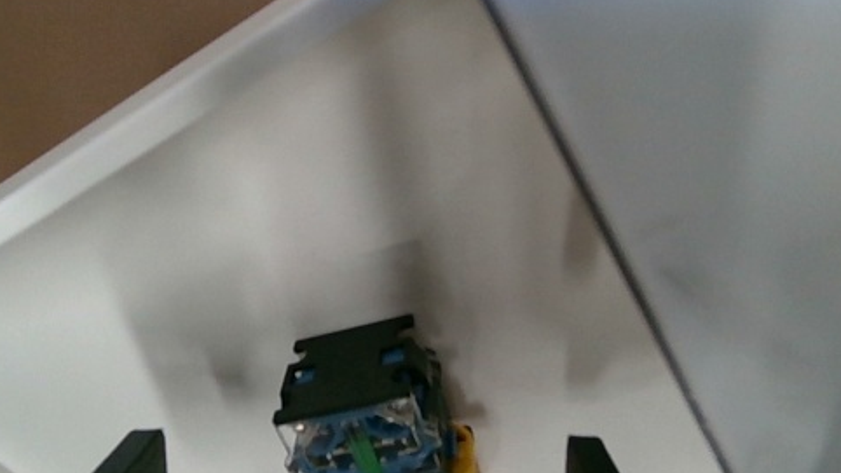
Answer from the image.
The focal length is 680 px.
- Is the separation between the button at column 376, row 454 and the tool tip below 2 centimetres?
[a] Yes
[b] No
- a
